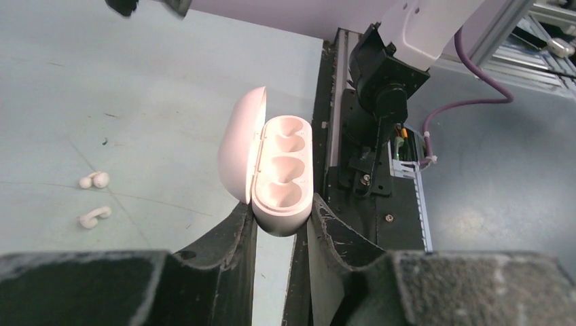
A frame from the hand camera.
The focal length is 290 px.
How far away from the viewer does point (502, 109) sit? (Unit: millimetres) Roughly is fine. Use a full sentence. The depth of point (502, 109) is 545 millimeters.
ok so point (31, 278) and point (286, 46), which one is further away from the camera in this shot
Use a full sentence. Looking at point (31, 278) and point (286, 46), the one further back is point (286, 46).
Let me know whether point (320, 187) is farther from the camera than 300 millimeters. True or false? True.
What is the direct line distance between point (430, 104) and point (502, 109)? (Unit: millimetres) Roughly is fine. Use a full sentence. The actual distance between point (430, 104) and point (502, 109) is close to 155 millimeters.
is point (306, 283) more distant from the lens than point (430, 104)
True or false? False.
Point (31, 278) to point (320, 187), how far? (Unit: millimetres) Roughly is fine. Use a full sentence. As the crow flies, point (31, 278) to point (320, 187) is 355 millimeters.
From the viewpoint of this shot, is point (304, 263) under 700 millimeters away? True or false? True.
